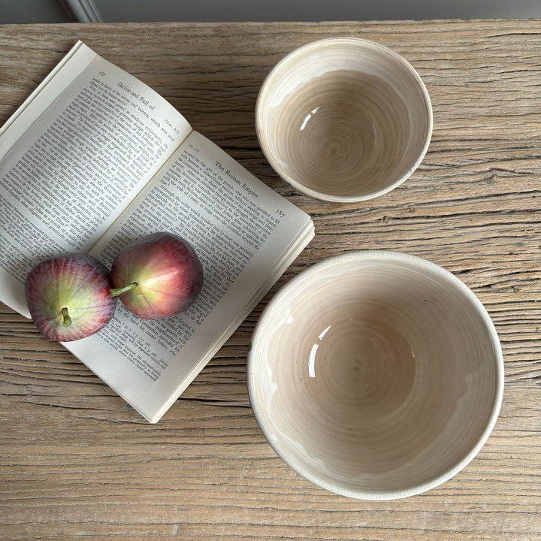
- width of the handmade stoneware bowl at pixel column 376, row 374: 16.8 cm.
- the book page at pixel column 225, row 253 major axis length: 18.8 cm.
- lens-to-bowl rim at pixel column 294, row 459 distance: 50.2 cm.
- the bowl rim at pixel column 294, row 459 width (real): 15.8 cm.
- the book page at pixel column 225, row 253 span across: 11.9 cm.
